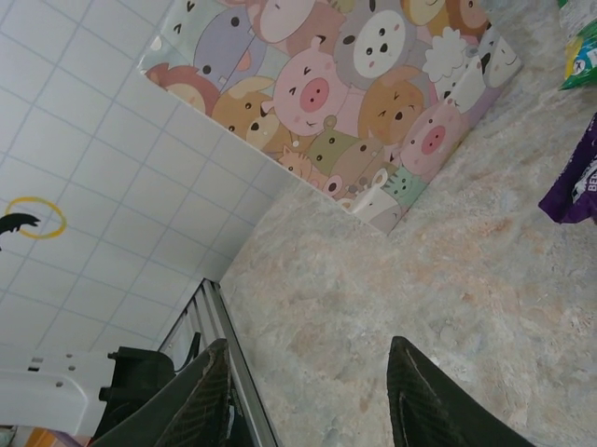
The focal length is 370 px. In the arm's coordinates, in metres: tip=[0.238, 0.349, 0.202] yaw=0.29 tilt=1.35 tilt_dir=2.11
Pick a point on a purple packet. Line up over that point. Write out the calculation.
Purple packet: pixel (571, 200)
Going straight down, the gripper lands: below the image
Error right in the image: about 0.065 m
Error up in the image: about 0.126 m
Image right, in the arm's axes = (cos(yaw), sin(yaw)) = (cos(0.29), sin(0.29)) = (0.958, 0.286)
Image up, in the arm's axes = (-sin(yaw), cos(yaw)) = (-0.286, 0.958)
Move = error right * image right + error up * image up = 0.065 * (0.958, 0.286) + 0.126 * (-0.286, 0.958) = (0.026, 0.139) m
Target = tip + move = (0.238, 0.349) + (0.026, 0.139) = (0.264, 0.488) m
Length of the move = sqrt(0.026^2 + 0.139^2) = 0.141 m
Already lined up (within 0.02 m)? 0.141 >= 0.02, so no
